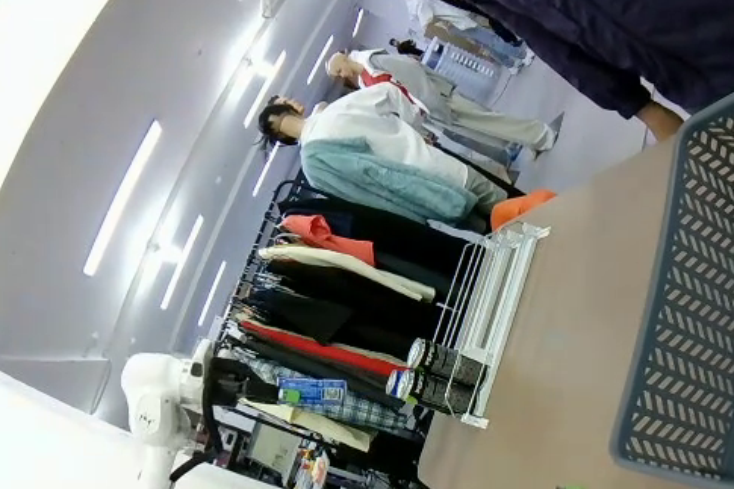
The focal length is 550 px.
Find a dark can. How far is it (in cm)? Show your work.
Pixel: (438, 359)
Opposite edges: (410, 350), (482, 374)
Size in pixels = sqrt((482 - 410)^2 + (374 - 350)^2) = 76 px
True size: about 13.5 cm
Depth = focal length * true size / size in pixels = 550 * 13.5 / 76 = 97.7 cm
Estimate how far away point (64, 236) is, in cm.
269.0
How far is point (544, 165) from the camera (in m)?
3.69
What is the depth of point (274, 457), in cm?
309.7
